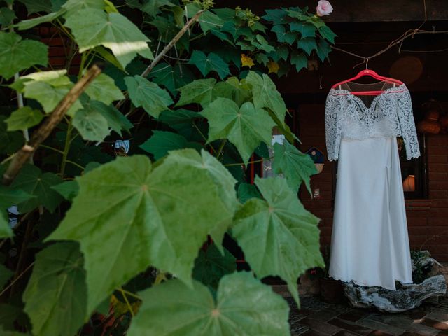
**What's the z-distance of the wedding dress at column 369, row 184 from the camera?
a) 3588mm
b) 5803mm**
a

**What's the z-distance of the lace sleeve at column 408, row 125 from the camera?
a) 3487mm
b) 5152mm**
a

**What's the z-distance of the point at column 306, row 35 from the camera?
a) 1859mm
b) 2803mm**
b

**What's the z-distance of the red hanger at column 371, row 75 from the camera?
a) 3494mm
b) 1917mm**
a

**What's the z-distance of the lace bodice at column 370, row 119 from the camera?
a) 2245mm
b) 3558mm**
b

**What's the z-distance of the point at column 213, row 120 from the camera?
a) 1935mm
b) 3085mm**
a

